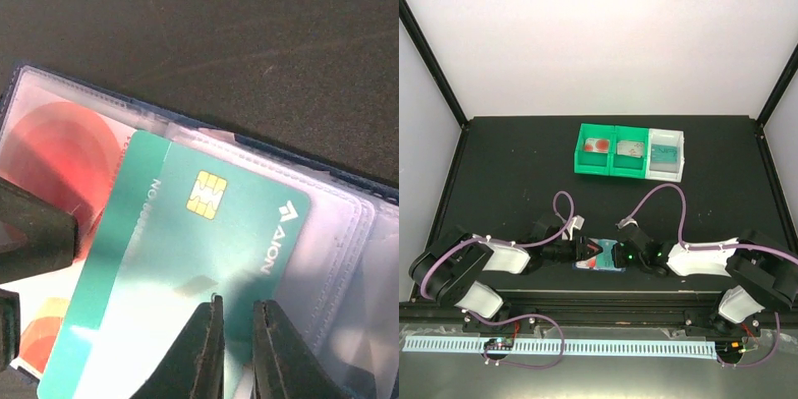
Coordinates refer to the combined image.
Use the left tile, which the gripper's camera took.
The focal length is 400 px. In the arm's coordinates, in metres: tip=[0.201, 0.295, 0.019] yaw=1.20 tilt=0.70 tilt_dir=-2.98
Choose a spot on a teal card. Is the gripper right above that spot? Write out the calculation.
Teal card: at (201, 244)
Spot straight below the gripper: (242, 321)
Error right in the picture ~ -0.012 m
Error up in the picture ~ 0.019 m
Picture right, in the arm's axes = (cos(yaw), sin(yaw)) = (cos(1.20), sin(1.20)) = (0.362, 0.932)
Picture up, in the arm's axes = (-sin(yaw), cos(yaw)) = (-0.932, 0.362)
Move = error right * picture right + error up * picture up = -0.012 * (0.362, 0.932) + 0.019 * (-0.932, 0.362) = (-0.022, -0.004) m
New position = tip + move = (0.201, 0.295) + (-0.022, -0.004) = (0.179, 0.291) m
Distance to move = sqrt((-0.022)**2 + (-0.004)**2) = 0.022 m
Lined up (within 0.02 m)? 0.022 >= 0.02, so no
